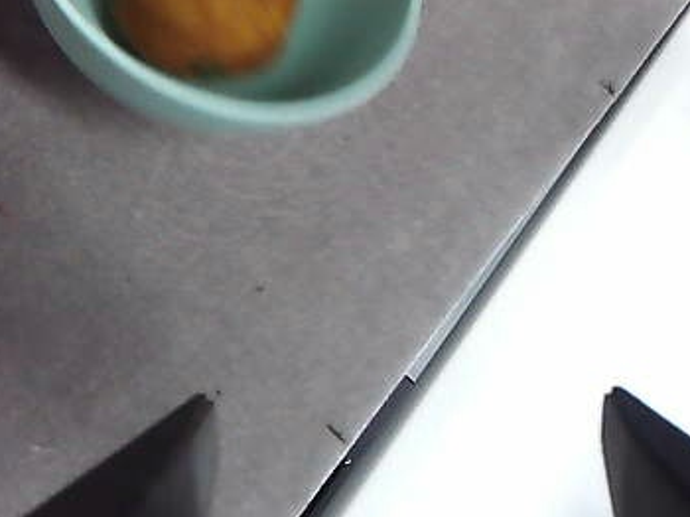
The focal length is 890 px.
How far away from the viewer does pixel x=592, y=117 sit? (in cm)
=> 42.0 centimeters
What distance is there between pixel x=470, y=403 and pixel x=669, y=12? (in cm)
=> 24.7 centimeters
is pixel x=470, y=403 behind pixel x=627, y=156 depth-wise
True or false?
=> False
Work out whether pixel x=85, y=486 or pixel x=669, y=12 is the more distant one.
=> Pixel x=669, y=12
